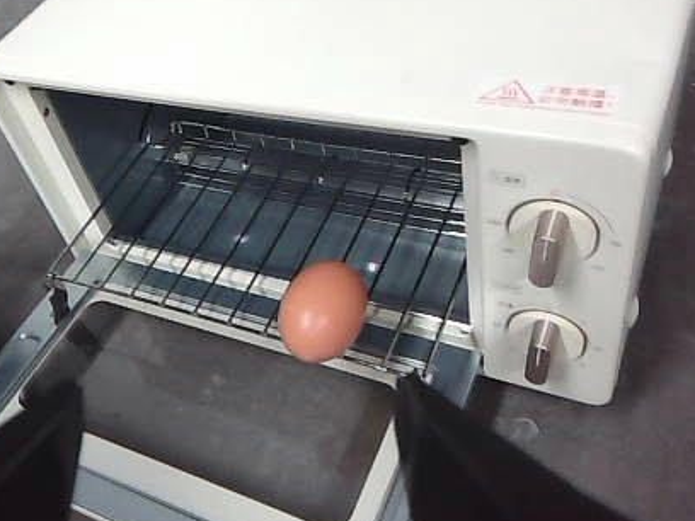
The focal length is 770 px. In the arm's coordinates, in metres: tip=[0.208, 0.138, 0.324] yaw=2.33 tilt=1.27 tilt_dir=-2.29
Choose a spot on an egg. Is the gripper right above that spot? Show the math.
Egg: pixel (322, 305)
Going straight down, the gripper lands: below the image
Gap right in the image: about -0.010 m
Gap up in the image: about 0.218 m
Image right, in the arm's axes = (cos(yaw), sin(yaw)) = (cos(2.33), sin(2.33)) = (-0.688, 0.725)
Image up, in the arm's axes = (-sin(yaw), cos(yaw)) = (-0.725, -0.688)
Move = gap right * image right + gap up * image up = -0.010 * (-0.688, 0.725) + 0.218 * (-0.725, -0.688) = (-0.151, -0.157) m
New position = tip + move = (0.208, 0.138) + (-0.151, -0.157) = (0.057, -0.019) m
Distance to move = sqrt((-0.151)^2 + (-0.157)^2) = 0.218 m
Lined up (within 0.02 m)? 0.218 >= 0.02, so no
